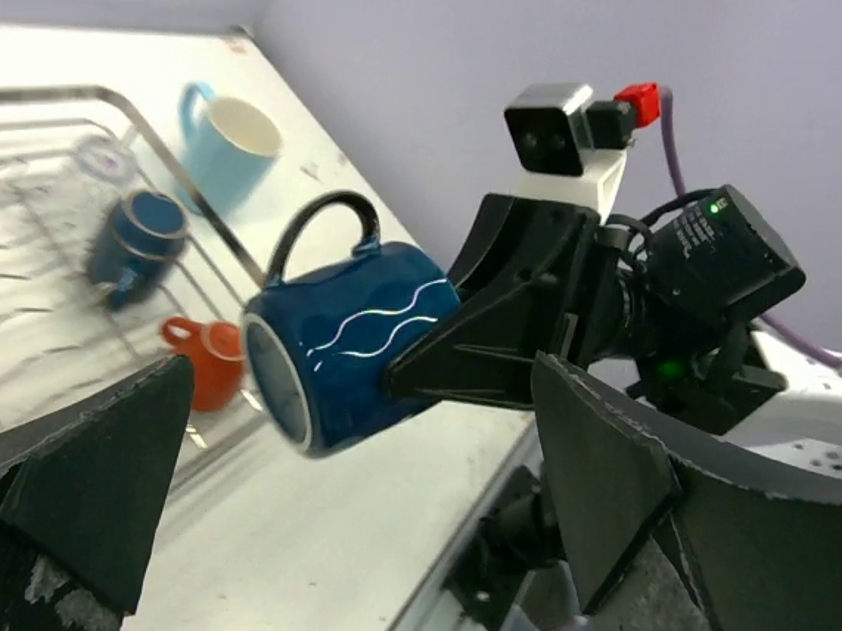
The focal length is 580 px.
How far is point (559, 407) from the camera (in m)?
0.123
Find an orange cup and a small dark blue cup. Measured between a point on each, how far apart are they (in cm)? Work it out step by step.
Orange cup: at (210, 345), depth ≈ 43.0 cm
Small dark blue cup: at (137, 246), depth ≈ 42.5 cm
Offset in the image plane ≈ 9.0 cm
Depth offset = 43.0 − 42.5 = 0.5 cm
Distance = √(offset in the image plane² + depth offset²) = √(9.0² + 0.5²) = 9.0 cm
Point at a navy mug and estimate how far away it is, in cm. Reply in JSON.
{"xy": [325, 332], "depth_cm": 24.3}
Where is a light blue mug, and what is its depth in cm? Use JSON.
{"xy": [220, 139], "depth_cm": 53.4}
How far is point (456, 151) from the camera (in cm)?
82.6
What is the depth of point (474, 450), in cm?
66.7
